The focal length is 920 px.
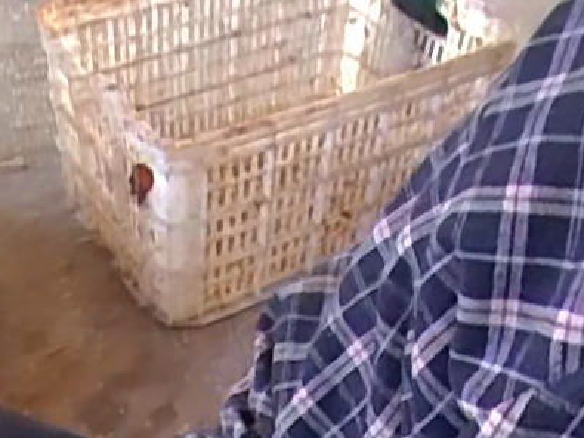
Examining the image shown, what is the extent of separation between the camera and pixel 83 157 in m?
1.158

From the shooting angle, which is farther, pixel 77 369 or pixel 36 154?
pixel 36 154

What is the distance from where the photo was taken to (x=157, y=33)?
1.349 meters

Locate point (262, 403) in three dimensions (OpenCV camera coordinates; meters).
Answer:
(-0.013, 0.079, 0.395)

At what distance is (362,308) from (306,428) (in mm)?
55

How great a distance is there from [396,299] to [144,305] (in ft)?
2.812

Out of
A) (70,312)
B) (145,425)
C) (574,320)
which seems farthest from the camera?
(70,312)

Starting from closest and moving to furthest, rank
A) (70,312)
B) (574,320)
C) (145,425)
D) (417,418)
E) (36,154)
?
(574,320) < (417,418) < (145,425) < (70,312) < (36,154)

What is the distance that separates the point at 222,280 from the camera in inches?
44.41

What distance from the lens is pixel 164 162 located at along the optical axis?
0.955m

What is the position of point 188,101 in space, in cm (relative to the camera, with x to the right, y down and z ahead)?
(-15.8, -17.9, 141.2)

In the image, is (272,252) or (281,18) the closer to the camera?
(272,252)

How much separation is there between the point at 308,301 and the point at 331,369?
0.054 meters

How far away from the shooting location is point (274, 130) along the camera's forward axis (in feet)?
3.355

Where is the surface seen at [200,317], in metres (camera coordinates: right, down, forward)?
(-0.114, 0.122, 1.141)

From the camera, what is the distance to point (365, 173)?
3.858 feet

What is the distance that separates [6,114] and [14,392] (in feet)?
2.028

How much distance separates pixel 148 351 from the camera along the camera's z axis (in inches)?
43.04

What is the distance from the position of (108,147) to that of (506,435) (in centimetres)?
90.1

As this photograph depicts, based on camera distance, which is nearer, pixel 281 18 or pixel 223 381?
pixel 223 381

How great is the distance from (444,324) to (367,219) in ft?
3.095

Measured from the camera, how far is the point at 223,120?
4.860 ft

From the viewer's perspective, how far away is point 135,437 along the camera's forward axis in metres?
1.003
